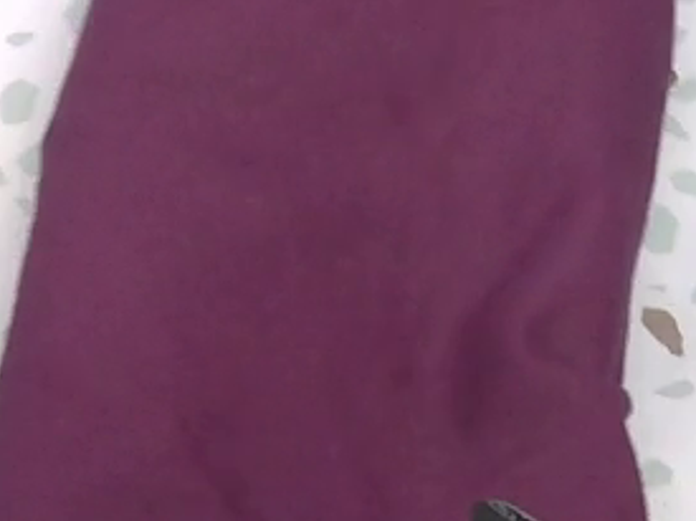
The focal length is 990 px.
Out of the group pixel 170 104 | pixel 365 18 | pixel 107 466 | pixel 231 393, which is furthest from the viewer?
pixel 365 18

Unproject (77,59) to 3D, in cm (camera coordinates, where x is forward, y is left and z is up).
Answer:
(30.3, 8.3, 6.2)

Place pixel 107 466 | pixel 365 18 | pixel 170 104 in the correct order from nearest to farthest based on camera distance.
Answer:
1. pixel 107 466
2. pixel 170 104
3. pixel 365 18

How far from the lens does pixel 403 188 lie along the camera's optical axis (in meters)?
0.314

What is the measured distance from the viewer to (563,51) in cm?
34.1

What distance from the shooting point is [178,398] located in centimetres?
25.9

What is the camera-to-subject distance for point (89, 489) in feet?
0.789

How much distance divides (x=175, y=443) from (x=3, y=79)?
17.4cm

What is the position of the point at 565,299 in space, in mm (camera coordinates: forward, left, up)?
(302, -64, -12)

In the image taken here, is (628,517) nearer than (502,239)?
Yes

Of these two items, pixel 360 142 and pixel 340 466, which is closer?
pixel 340 466

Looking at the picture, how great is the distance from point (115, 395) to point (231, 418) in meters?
0.032

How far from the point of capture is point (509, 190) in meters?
0.321

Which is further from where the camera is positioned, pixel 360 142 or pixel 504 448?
pixel 360 142

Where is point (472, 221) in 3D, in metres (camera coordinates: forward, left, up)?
(0.316, -0.038, 0.012)

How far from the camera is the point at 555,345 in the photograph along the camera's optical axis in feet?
0.958

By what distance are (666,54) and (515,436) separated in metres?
0.155

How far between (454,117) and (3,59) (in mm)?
165

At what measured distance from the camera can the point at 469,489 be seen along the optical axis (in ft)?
0.911

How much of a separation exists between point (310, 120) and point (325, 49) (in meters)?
0.025

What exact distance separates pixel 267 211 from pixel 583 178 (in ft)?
0.336

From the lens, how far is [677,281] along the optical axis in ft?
1.267

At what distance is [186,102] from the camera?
297mm
